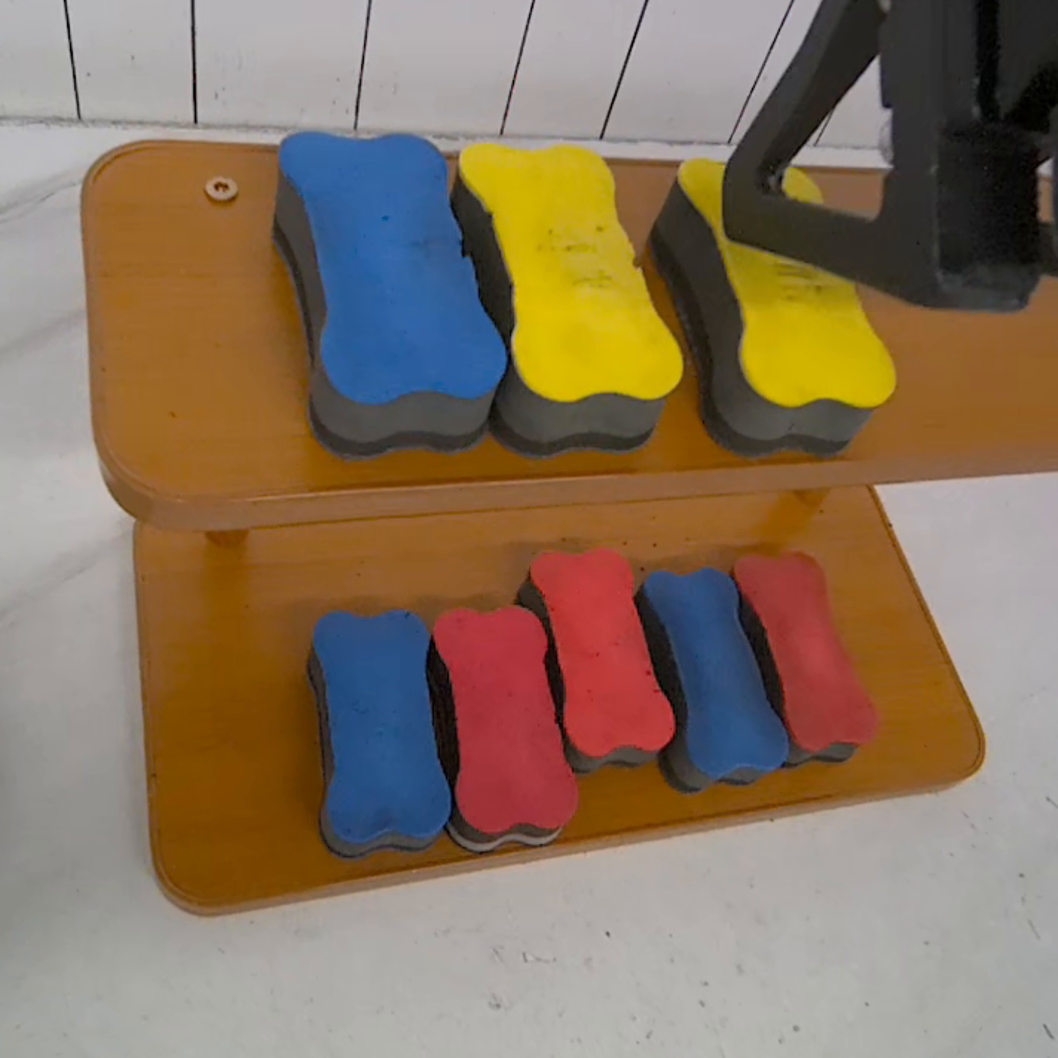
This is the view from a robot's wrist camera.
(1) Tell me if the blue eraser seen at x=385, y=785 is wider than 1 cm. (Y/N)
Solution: Y
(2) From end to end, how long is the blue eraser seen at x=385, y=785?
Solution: 6.7 cm
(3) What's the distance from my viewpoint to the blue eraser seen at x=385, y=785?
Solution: 28.9 cm
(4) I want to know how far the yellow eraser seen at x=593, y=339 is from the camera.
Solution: 20.5 cm
